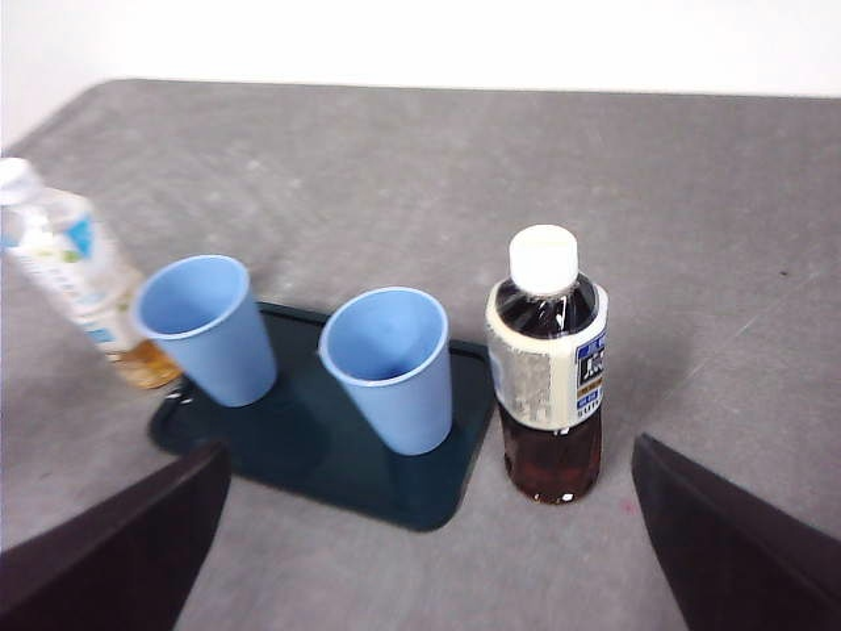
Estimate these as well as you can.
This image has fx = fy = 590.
Tell me which is wider in reality: the bottle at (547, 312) or the white cap at (542, 250).
bottle
Pretend the robot grabs the tray at (302, 441) and brings it to the bottle. Does the gripper carry it left or right in the frame?
right
In the photo, is the white cap at (542, 250) further right or further left than the tray at (302, 441)?
right
Can you tell whether the tray at (302, 441) is farther from the camera or closer to it than the white cap at (542, 250)?
farther
Looking at the frame, which way is the bottle from the tray at (302, 441), up or down?
up
With the tray at (302, 441) as the destination, does the bottle travel closer to the camera or farther from the camera?
farther
Say whether the tray at (302, 441) appears up or down from the white cap at (542, 250) in the image.
down
